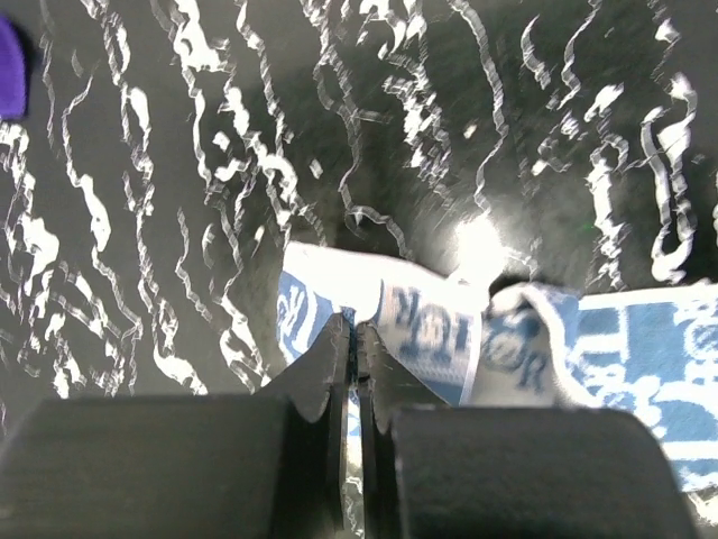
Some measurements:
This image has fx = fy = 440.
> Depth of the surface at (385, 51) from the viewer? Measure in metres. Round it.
Depth: 0.28 metres.
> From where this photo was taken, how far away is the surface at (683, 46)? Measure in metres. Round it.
Roughly 0.25 metres from the viewpoint.
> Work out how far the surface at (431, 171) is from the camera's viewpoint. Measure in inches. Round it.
That's 11 inches.
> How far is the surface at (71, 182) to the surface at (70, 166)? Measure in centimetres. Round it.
It's about 1 centimetre.
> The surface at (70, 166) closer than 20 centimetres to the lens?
No
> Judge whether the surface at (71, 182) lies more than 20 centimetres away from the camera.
Yes
